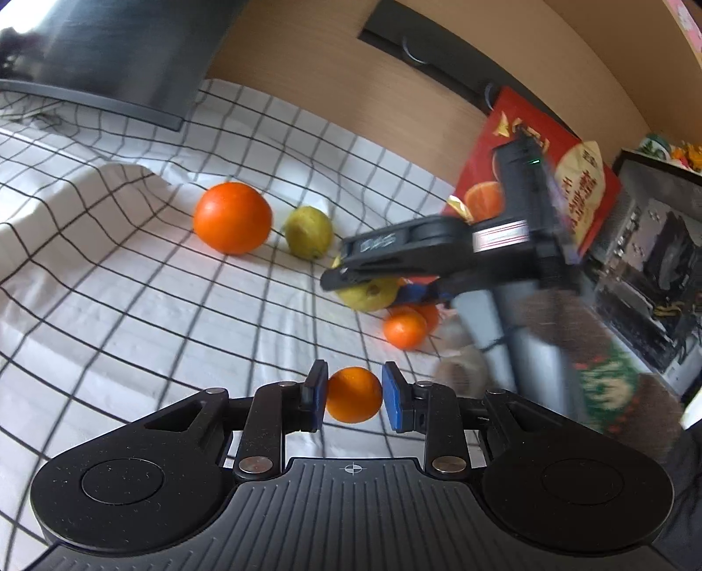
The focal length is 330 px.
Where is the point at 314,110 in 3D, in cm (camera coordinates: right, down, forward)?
(-5.4, -26.2, 43.1)

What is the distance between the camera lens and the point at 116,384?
137mm

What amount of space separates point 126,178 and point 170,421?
30.8cm

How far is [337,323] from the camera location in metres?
0.303

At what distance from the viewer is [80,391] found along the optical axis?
0.119 meters

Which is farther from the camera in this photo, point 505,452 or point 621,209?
point 621,209

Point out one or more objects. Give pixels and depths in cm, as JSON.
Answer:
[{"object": "small orange", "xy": [353, 394], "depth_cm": 12.7}]

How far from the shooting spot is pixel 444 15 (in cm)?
35.8

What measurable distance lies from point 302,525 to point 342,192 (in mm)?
439

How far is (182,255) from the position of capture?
27.1cm

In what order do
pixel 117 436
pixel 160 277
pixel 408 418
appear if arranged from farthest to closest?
pixel 160 277, pixel 408 418, pixel 117 436

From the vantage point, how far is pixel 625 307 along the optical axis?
412 mm

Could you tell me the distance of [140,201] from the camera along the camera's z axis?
278 mm

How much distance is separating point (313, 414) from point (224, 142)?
40.5 centimetres

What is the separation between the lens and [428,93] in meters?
0.432

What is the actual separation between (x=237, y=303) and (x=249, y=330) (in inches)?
1.22

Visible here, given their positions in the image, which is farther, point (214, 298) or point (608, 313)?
point (608, 313)

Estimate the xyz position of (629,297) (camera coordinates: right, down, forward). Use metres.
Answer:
(0.471, 0.014, 0.406)
